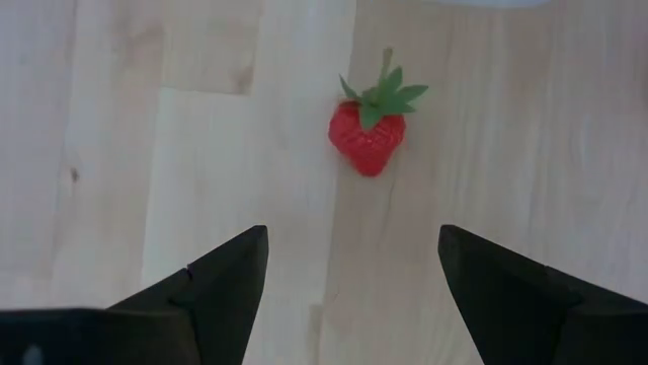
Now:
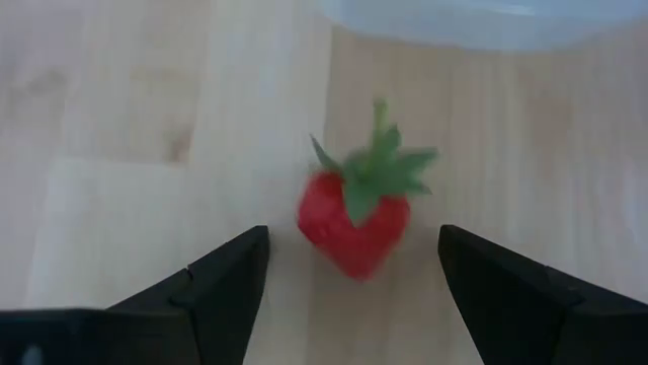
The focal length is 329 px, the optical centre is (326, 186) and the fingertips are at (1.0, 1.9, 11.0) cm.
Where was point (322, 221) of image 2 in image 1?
[344, 132]
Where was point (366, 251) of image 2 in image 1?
[374, 154]
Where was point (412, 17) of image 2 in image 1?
out of view
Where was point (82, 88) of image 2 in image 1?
[173, 37]
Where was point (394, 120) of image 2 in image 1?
[399, 62]
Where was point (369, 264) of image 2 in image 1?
[373, 162]
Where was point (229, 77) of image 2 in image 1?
[278, 29]
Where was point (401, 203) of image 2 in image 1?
[398, 119]
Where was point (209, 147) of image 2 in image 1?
[265, 83]
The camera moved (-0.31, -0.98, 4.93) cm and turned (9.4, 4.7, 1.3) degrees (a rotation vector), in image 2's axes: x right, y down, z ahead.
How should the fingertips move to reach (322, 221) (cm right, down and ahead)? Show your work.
In image 1: (344, 132)
Lens distortion: small
Corrected for the turn = (344, 132) rotated by (-9.4, -4.7, -1.3) degrees = (316, 186)
Shift in y = 186 - 221 = -35 px
Pixels from centre = 186 - 186 = 0 px
Depth = (focal length * move down - pixels from centre * move ahead) / shift = (329 * (-0.98) - 0 * 4.93) / (-35) = (-322.42 - 0) / (-35) = -322.42 / (-35) = 9.2 cm
Right of the camera = (x - centre x) * depth / focal length = (322 - 326) * 9.2 / 329 = -0.1 cm
Down from the camera = (y - centre y) * depth / focal length = (221 - 186) * 9.2 / 329 = 1.0 cm
From the fingertips = (right, down, depth) - fingertips = (-0.1, 1.0, 9.2) - (1.0, 1.9, 11.0) = (-1.1, -0.9, -1.8) cm
Would the fingertips close on that exact spot? maybe
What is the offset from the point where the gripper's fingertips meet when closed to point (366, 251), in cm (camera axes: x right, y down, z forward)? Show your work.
In image 1: (374, 154)
Lens distortion: small
Corrected for the turn = (374, 154) rotated by (-9.4, -4.7, -1.3) degrees = (346, 207)
Shift in y = 207 - 251 = -44 px
Pixels from centre = 207 - 186 = 21 px
Depth = (focal length * move down - pixels from centre * move ahead) / shift = (329 * (-0.98) - 21 * 4.93) / (-44) = (-322.42 - 103.53) / (-44) = -425.95 / (-44) = 9.7 cm
Right of the camera = (x - centre x) * depth / focal length = (366 - 326) * 9.7 / 329 = 1.2 cm
Down from the camera = (y - centre y) * depth / focal length = (251 - 186) * 9.7 / 329 = 1.9 cm
From the fingertips = (right, down, depth) - fingertips = (1.2, 1.9, 9.7) - (1.0, 1.9, 11.0) = (0.2, 0.0, -1.3) cm
Would the fingertips close on that exact spot? yes
